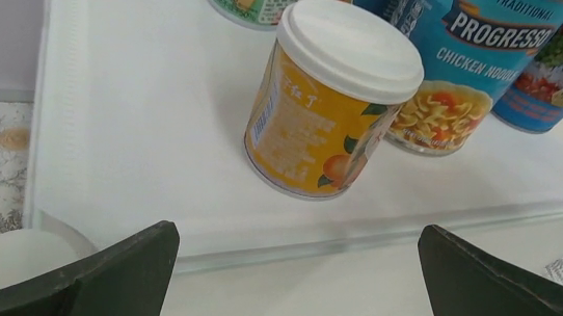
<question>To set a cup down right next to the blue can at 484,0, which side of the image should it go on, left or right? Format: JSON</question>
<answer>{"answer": "right"}</answer>
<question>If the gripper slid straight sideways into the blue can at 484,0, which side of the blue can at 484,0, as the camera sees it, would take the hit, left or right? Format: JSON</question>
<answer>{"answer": "left"}</answer>
